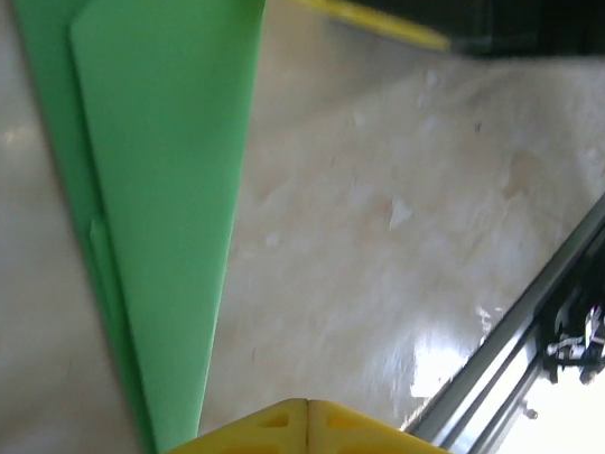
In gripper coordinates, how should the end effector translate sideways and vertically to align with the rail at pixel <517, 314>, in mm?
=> Right by 131 mm; down by 78 mm
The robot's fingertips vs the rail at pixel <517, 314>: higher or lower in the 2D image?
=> Lower
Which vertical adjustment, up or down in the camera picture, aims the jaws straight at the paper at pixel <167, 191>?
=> Up
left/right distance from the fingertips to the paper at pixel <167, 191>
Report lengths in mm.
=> Left by 36 mm
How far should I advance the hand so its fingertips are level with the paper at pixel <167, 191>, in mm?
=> 41 mm
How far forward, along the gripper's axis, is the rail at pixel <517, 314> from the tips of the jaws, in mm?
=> 164 mm
